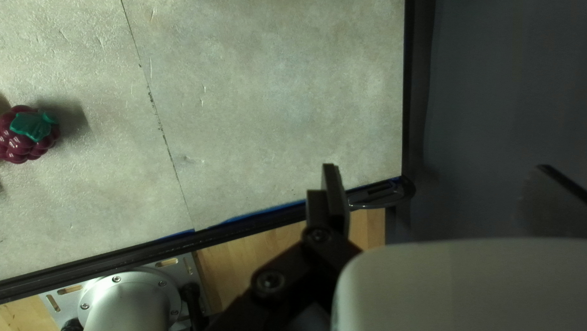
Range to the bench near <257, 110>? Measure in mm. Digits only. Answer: 390
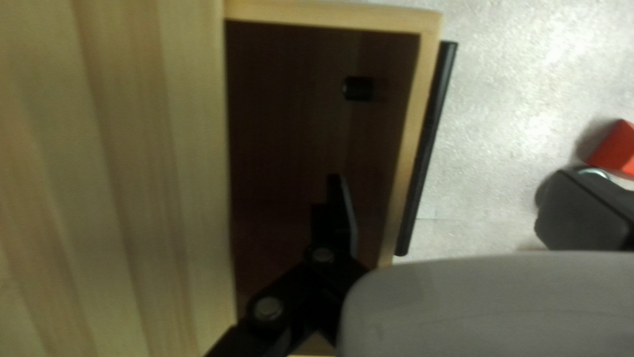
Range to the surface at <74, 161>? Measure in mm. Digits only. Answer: 108
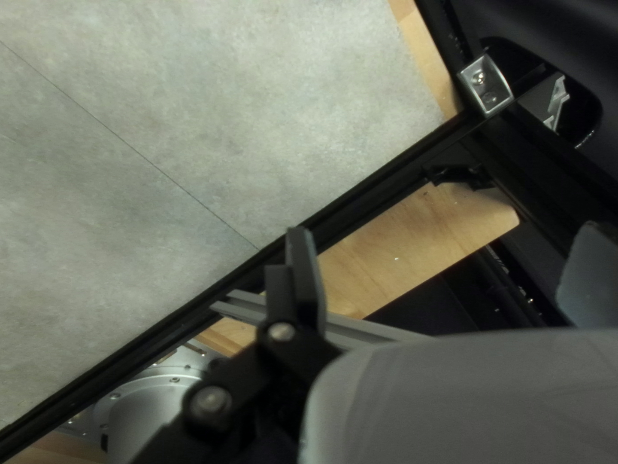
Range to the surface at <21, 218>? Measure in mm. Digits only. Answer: 274
